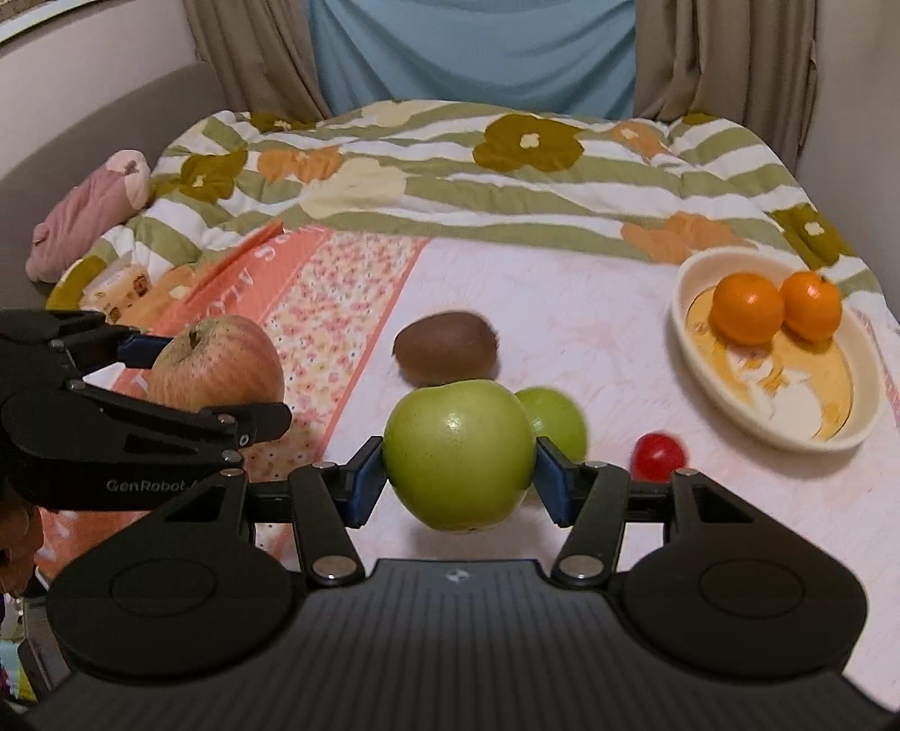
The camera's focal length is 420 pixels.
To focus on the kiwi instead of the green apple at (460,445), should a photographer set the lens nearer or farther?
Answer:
farther
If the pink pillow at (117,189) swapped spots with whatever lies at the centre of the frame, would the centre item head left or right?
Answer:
left
